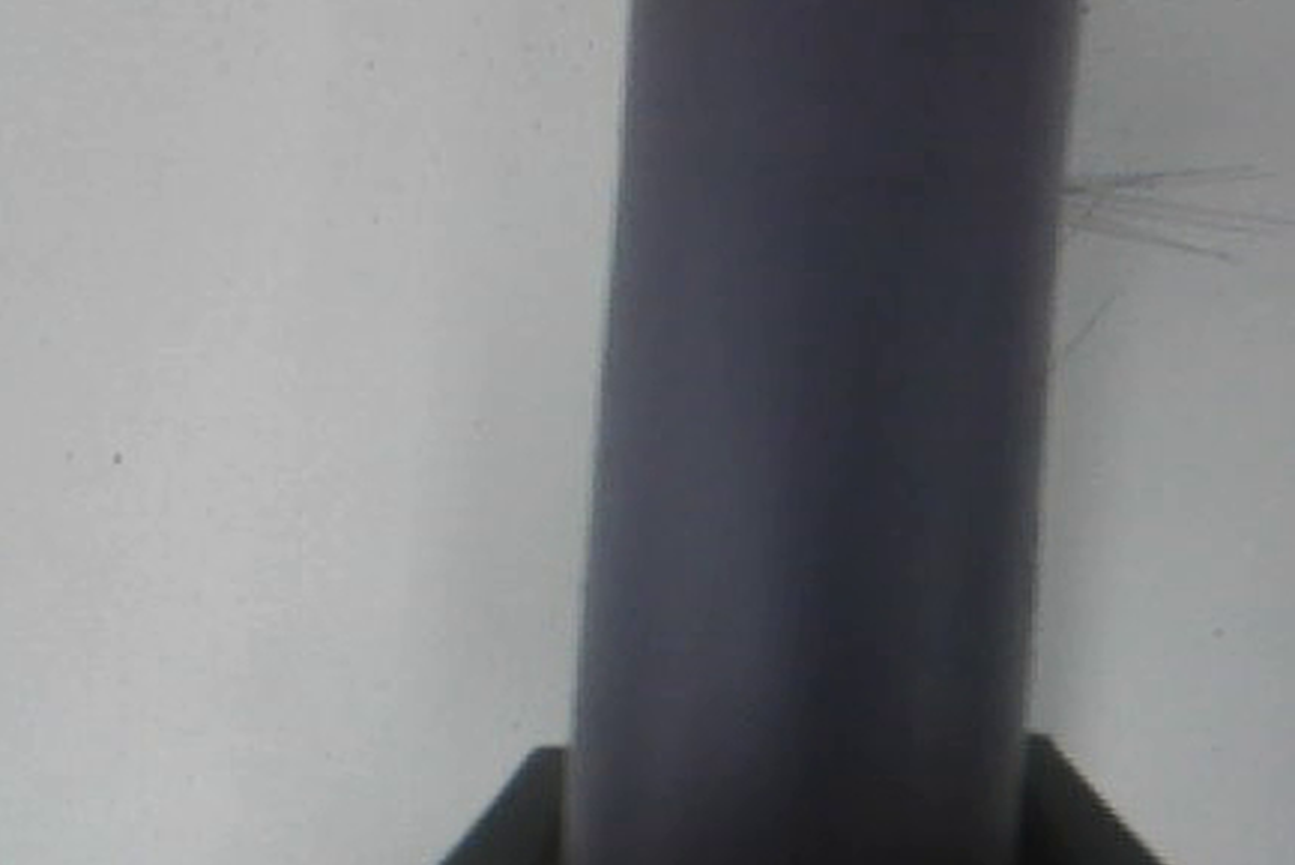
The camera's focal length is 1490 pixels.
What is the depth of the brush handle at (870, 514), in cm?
9.9
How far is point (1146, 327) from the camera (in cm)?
22.1
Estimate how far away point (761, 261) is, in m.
0.09
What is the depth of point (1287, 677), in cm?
22.6
